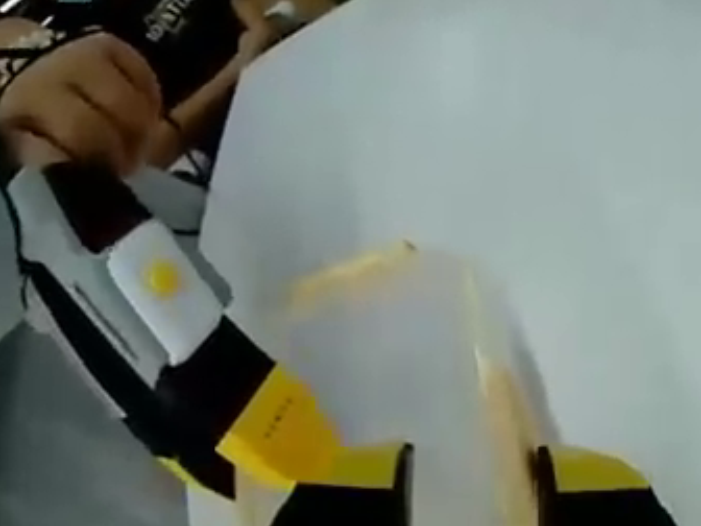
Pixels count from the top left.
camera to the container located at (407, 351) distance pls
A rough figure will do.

Approximately 23 cm

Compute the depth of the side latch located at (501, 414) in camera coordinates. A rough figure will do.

Approximately 18 cm

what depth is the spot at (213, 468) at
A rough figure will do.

Approximately 16 cm

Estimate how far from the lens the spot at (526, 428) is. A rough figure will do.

Approximately 17 cm

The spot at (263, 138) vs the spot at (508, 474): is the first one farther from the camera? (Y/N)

Y

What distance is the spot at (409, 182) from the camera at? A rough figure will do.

Approximately 29 cm

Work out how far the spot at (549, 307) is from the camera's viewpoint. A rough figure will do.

Approximately 20 cm

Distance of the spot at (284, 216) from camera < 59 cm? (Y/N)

Y

